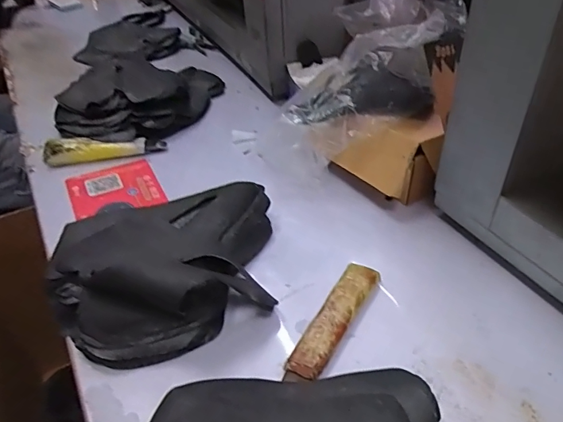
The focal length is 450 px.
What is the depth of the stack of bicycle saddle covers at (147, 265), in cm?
49.2
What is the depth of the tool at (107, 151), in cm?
69.4
